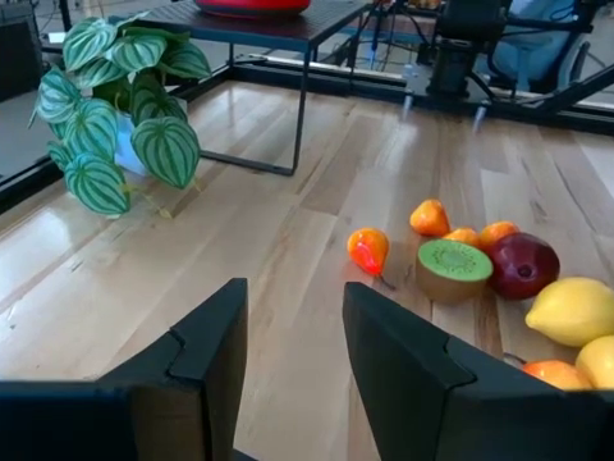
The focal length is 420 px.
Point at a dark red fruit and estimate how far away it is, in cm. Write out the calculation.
Location: (525, 264)
Edge pixels: (492, 286), (548, 244)
Size in the image = √((548 - 492)² + (286 - 244)²) = 70 px
Real size ≈ 4.7 cm
Distance = focal length · real size / size in the image = 420 · 4.7 / 70 = 28.2 cm
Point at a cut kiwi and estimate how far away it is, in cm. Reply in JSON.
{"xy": [456, 264], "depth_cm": 28.5}
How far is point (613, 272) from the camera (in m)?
0.34
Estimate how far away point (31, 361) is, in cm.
24.2
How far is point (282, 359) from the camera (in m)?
0.25
